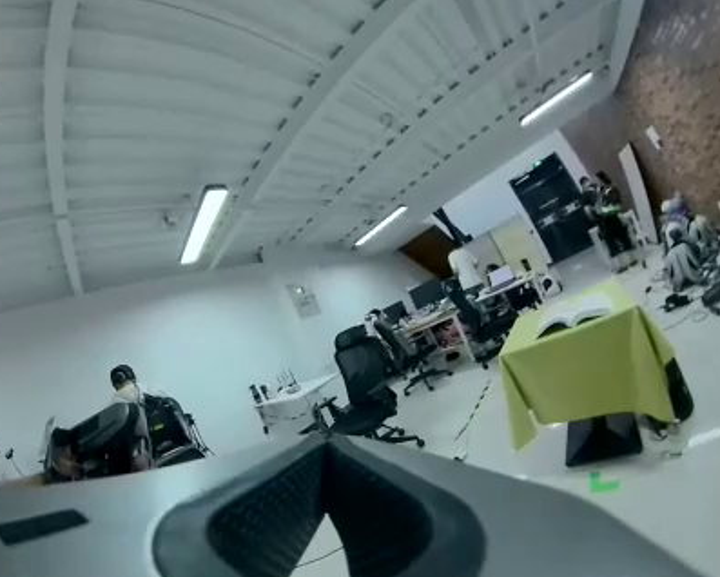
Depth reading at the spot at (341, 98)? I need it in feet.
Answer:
Looking through the camera, the spot at (341, 98) is about 7 feet away.
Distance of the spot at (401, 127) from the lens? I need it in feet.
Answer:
The distance between the lens and the spot at (401, 127) is 10 feet.
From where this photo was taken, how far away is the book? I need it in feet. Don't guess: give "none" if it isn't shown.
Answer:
The photo places the book at a depth of 3 feet.
